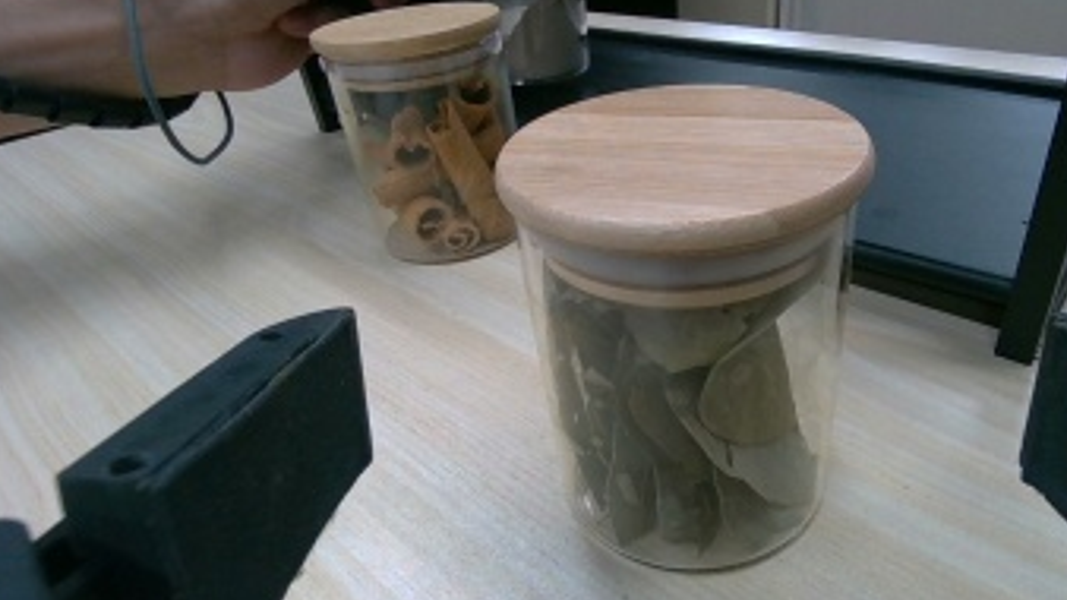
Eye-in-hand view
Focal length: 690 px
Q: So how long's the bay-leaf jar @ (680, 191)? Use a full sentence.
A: Measured along its longest side, the bay-leaf jar @ (680, 191) is about 10.3 centimetres.
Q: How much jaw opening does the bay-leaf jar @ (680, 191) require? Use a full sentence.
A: Width-wise, the bay-leaf jar @ (680, 191) comes in at 5.9 centimetres.
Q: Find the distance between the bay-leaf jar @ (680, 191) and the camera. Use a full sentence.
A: The camera sees the bay-leaf jar @ (680, 191) at a depth of 11.0 centimetres.
